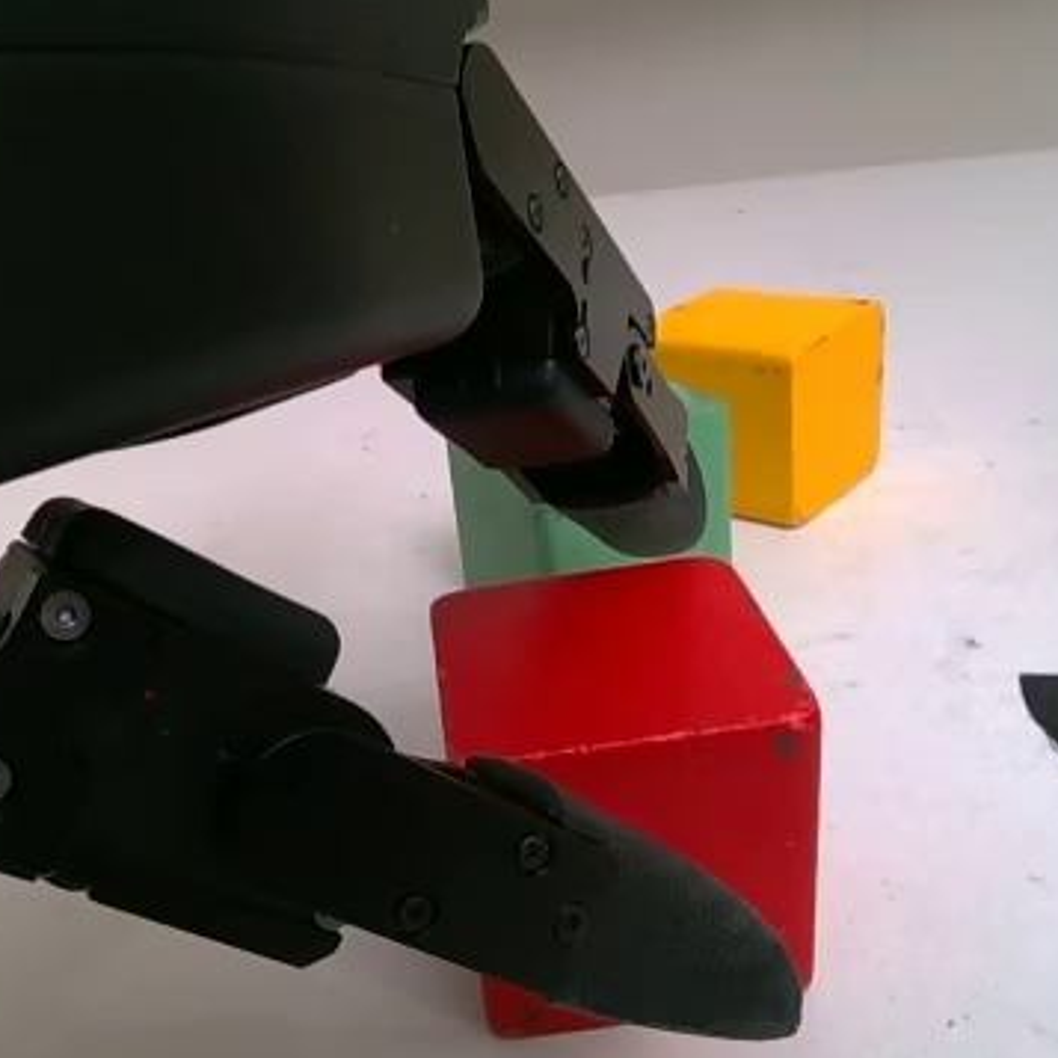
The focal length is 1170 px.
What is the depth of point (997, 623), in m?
0.24
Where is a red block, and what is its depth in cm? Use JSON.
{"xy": [641, 683], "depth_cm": 15.1}
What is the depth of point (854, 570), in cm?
26.7
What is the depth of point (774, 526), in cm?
28.9
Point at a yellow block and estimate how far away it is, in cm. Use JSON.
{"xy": [792, 363], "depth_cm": 26.2}
